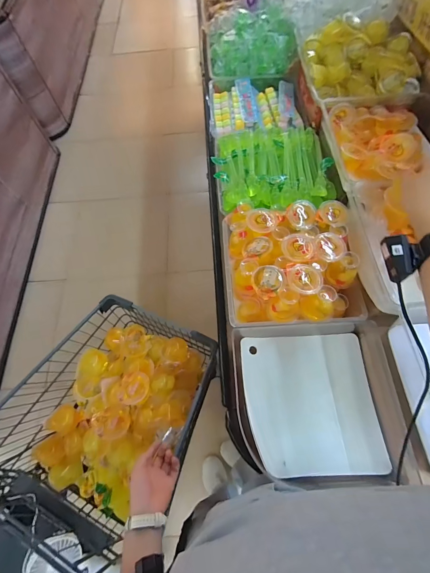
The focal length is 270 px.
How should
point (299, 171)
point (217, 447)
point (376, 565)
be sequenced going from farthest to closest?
point (217, 447)
point (299, 171)
point (376, 565)

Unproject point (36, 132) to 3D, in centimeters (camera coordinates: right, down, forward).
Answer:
(-119.8, -103.2, 181.6)

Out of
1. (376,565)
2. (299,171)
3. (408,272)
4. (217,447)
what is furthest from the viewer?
(217,447)

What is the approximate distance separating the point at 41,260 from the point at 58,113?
1.268 meters

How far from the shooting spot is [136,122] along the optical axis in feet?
7.263

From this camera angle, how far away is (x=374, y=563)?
171 millimetres

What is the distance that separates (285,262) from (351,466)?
1.375 feet

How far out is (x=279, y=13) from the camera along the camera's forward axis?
898 millimetres

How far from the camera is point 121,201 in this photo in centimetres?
187.5

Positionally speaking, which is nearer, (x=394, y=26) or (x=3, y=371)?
(x=394, y=26)

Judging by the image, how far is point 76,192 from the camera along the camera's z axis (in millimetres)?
1899

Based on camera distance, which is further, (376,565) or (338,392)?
(338,392)

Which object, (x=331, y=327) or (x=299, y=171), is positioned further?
(x=299, y=171)

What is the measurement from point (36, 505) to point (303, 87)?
1310mm

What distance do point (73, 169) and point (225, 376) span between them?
2030 mm

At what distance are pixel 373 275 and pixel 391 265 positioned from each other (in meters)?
0.130

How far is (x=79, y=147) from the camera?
2.103 metres

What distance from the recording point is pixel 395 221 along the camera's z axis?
1.933ft

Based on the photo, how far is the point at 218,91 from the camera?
0.964 meters

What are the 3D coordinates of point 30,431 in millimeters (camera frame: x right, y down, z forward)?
(-502, 395, 738)

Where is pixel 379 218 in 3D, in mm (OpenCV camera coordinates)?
(316, -130, 520)

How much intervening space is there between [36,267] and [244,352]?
1517 millimetres

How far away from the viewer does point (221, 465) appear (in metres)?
1.202
